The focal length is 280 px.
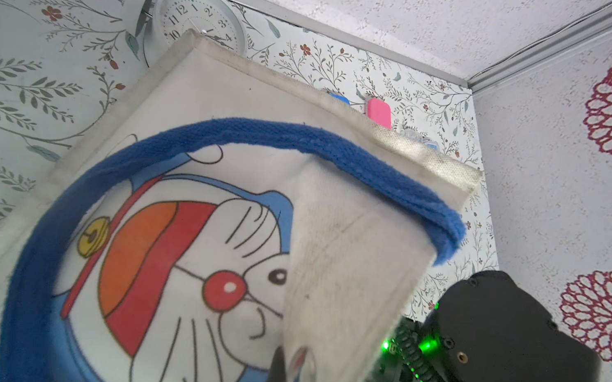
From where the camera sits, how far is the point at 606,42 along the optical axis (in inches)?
22.55

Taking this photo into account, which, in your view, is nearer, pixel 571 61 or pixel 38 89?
pixel 38 89

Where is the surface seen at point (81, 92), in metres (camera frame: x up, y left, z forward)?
(0.096, 0.232, 0.283)

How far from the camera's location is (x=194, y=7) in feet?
1.04

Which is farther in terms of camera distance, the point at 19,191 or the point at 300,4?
the point at 300,4

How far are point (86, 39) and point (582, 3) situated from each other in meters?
0.81

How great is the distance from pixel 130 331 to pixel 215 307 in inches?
1.40

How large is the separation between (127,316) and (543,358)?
18.7 centimetres

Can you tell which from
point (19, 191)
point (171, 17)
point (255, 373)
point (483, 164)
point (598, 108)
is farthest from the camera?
point (483, 164)

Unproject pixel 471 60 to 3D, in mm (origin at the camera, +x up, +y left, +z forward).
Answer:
(287, -389, 671)

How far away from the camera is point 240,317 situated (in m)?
0.11

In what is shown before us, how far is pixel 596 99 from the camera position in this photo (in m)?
0.58

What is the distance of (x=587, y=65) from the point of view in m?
0.59

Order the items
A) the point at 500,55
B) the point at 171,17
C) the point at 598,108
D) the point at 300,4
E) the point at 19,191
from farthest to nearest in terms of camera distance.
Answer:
the point at 500,55, the point at 598,108, the point at 300,4, the point at 171,17, the point at 19,191

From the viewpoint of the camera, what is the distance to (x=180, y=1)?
0.31 metres

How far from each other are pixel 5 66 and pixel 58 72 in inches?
1.54

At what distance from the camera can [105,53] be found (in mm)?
302

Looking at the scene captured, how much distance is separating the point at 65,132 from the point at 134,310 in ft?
0.82

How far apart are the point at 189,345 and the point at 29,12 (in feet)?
1.18

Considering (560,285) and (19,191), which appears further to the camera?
(560,285)

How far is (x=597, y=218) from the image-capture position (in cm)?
56.9

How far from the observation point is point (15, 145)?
0.818 feet

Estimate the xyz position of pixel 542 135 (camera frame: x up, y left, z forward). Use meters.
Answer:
(0.118, -0.543, 0.651)
